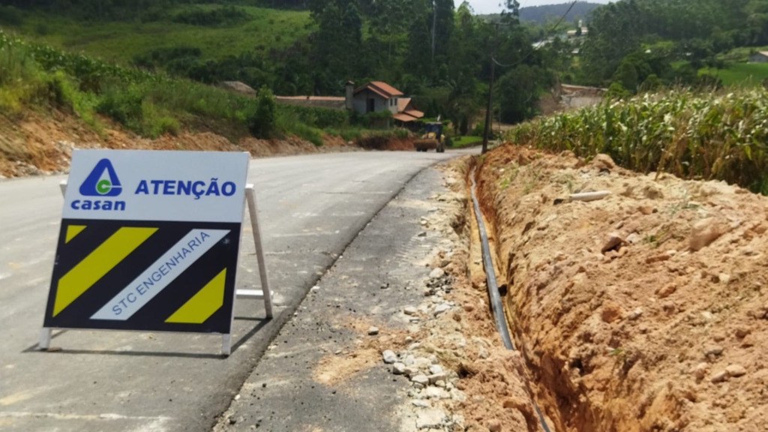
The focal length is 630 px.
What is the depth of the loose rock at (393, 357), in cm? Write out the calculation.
Edge pixels: (382, 358), (401, 358)
Real size ≈ 13.6 cm
Apparent size = 401 − 382 = 19 px
Depth = focal length × real size / apparent size = 630 × 13.6 / 19 = 450.9 cm
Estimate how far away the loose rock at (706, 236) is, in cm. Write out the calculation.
Edge pixels: (688, 246), (720, 225)
Real size ≈ 30.6 cm
Apparent size = √((720 − 688)² + (246 − 225)²) = 38 px
Depth = focal length × real size / apparent size = 630 × 30.6 / 38 = 507.3 cm
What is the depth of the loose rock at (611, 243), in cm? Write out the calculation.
Edge pixels: (620, 234), (602, 253)
Real size ≈ 25.0 cm
Apparent size = √((620 − 602)² + (253 − 234)²) = 26 px
Depth = focal length × real size / apparent size = 630 × 25.0 / 26 = 605.8 cm
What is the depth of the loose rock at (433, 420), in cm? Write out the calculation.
Edge pixels: (416, 418), (446, 418)
Real size ≈ 17.0 cm
Apparent size = 446 − 416 = 30 px
Depth = focal length × real size / apparent size = 630 × 17.0 / 30 = 357.0 cm
